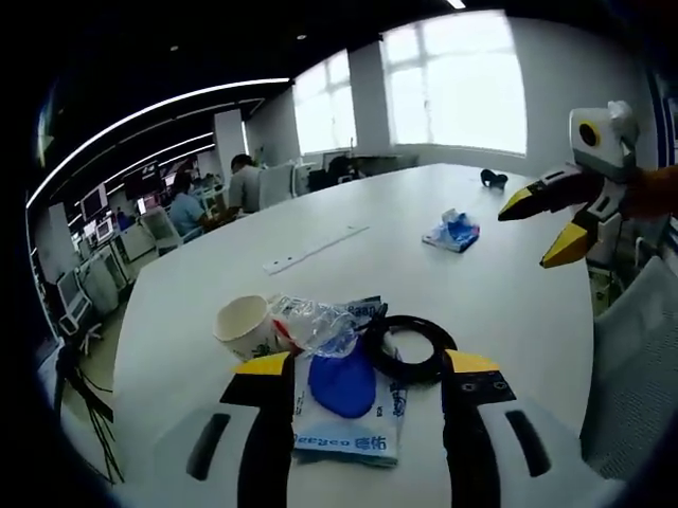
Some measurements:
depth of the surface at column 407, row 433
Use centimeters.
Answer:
16.4 cm
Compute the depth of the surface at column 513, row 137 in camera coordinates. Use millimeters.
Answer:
1620 mm
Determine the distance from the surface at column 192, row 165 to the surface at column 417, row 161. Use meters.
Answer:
5.457 m
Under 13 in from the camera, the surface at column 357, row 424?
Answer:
Yes
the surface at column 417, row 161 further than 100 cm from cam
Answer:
Yes
